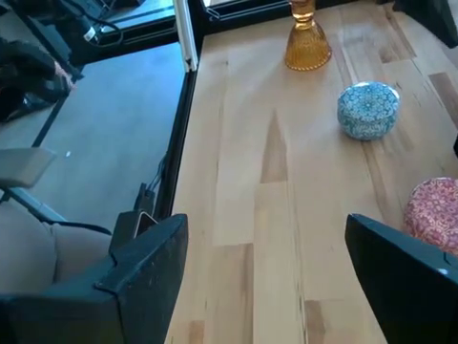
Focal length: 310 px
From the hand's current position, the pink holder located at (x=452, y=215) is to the right.
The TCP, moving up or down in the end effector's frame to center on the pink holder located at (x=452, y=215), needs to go 6.0cm down.
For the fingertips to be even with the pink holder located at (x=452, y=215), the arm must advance 11.4cm.
